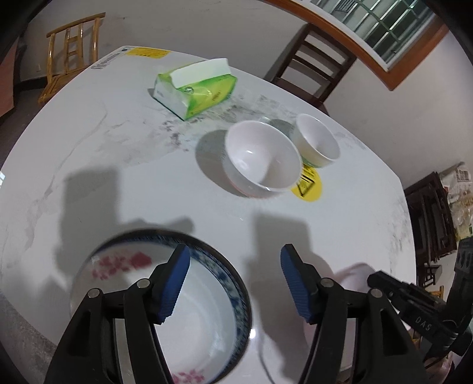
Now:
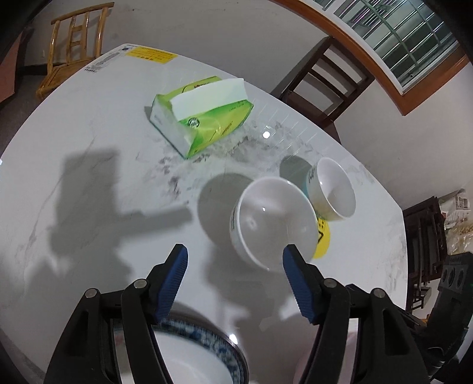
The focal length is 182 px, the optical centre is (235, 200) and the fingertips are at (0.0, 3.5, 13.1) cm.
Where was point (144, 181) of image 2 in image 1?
[150, 137]
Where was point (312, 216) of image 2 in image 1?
[295, 153]
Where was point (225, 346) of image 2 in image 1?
[224, 271]
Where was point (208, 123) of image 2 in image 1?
[200, 91]
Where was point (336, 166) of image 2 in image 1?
[316, 121]
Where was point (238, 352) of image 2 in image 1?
[239, 280]
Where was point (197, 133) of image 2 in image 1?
[192, 97]
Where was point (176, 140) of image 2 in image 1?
[175, 106]
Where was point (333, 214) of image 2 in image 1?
[317, 156]
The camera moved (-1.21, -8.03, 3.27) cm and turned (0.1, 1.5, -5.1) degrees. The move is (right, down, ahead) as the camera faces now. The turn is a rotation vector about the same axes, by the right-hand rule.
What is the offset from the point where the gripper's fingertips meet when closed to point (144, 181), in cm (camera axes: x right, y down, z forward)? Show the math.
Match in image 1: (150, 137)
Lens distortion: too large to triangulate
Estimated depth: about 19.8 cm
Right of the camera: about -10.9 cm
Down from the camera: about -2.3 cm
Offset = (right, down, depth) - fingertips = (-10.9, -2.3, 19.8) - (0.0, 3.5, 13.1) = (-10.9, -5.8, 6.7) cm
Between the fingers? no
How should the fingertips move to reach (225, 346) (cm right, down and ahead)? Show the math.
Match in image 1: (224, 271)
Lens distortion: too large to triangulate
Estimated depth: about 15.1 cm
Right of the camera: about -1.2 cm
Down from the camera: about 15.9 cm
Offset = (right, down, depth) - fingertips = (-1.2, 15.9, 15.1) - (0.0, 3.5, 13.1) = (-1.2, 12.4, 2.0) cm
Between the fingers? no
